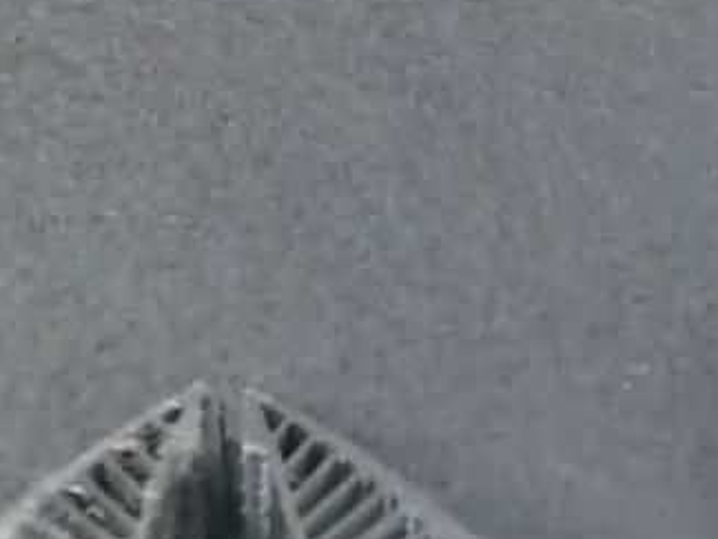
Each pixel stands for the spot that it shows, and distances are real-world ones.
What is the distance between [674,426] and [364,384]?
41mm

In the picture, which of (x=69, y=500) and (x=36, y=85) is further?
(x=36, y=85)

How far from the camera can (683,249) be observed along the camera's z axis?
145 millimetres

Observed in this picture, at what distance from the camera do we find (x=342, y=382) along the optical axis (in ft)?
0.429

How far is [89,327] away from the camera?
0.130m

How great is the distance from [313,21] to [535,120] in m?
0.037

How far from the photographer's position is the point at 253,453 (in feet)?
0.375

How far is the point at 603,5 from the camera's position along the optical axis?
0.533 feet

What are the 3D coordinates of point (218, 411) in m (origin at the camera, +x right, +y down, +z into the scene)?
(-0.017, 0.018, 0.124)

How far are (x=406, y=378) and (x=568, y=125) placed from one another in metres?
0.048

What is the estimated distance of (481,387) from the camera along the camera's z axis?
0.133m

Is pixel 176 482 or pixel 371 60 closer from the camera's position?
pixel 176 482

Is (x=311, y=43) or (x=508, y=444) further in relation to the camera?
(x=311, y=43)

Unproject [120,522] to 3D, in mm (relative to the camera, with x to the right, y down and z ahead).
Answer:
(-24, 25, 100)

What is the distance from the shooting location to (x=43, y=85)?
0.146 metres

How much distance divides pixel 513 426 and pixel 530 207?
3.3 centimetres

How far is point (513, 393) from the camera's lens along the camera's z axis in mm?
133
